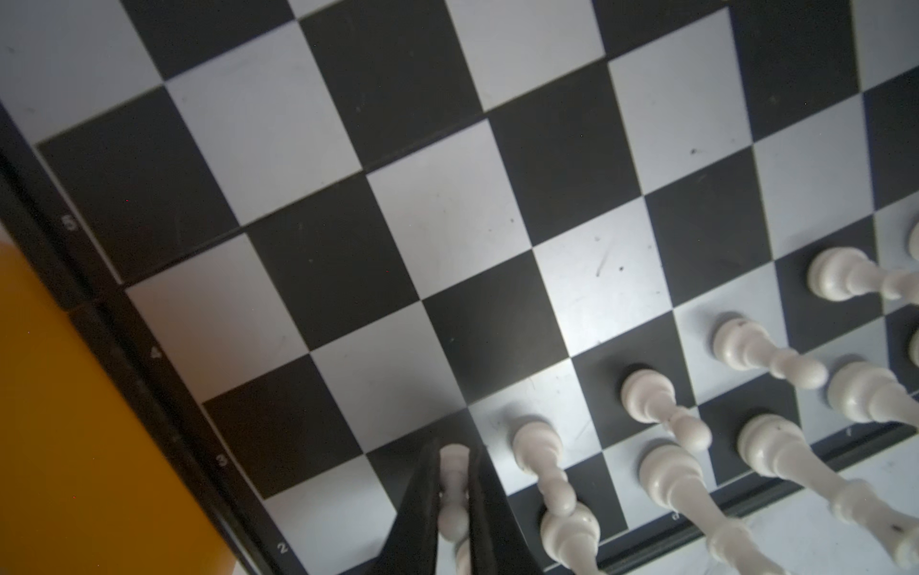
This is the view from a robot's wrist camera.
To get the yellow tray at column 74, row 423 straight ahead of the gripper, up or down in its camera view? Format: JSON
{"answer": "up"}

gap between jaw tips and the white pawn at column 454, row 477 (inches)? Format: JSON
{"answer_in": 0.2}

how far sideways is the yellow tray at column 74, row 423 from the tool tip
Report lengths in inches. Format: JSON Use signs: + is right.
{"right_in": -3.6}

